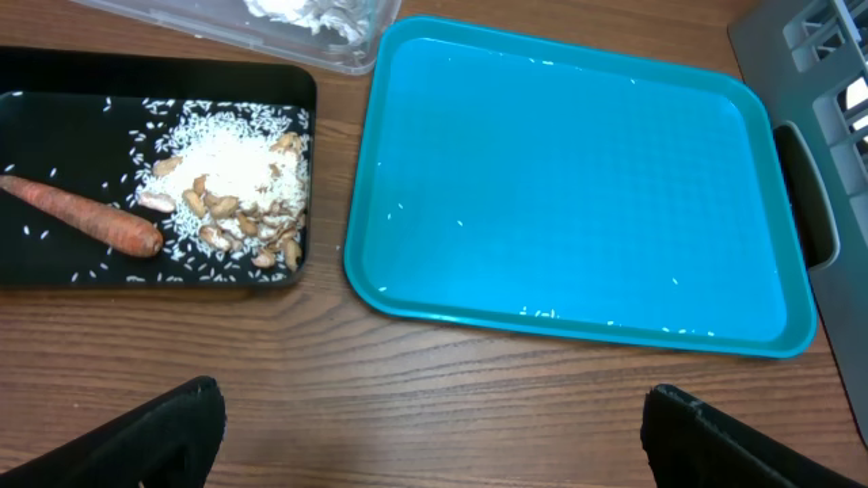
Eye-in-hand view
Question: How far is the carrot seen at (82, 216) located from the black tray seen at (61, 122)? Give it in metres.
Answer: Approximately 0.106 m.

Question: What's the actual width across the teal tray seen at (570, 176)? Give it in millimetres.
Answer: About 414 mm across.

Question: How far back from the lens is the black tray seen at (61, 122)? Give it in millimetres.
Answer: Depth: 353 mm.

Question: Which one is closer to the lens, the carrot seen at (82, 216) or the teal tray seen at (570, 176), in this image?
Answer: I'd say the carrot.

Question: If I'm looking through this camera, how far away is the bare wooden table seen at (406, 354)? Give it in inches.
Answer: About 13.2 in from the camera.

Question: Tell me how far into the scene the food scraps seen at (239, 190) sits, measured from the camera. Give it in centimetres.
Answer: Roughly 34.0 cm from the viewpoint.

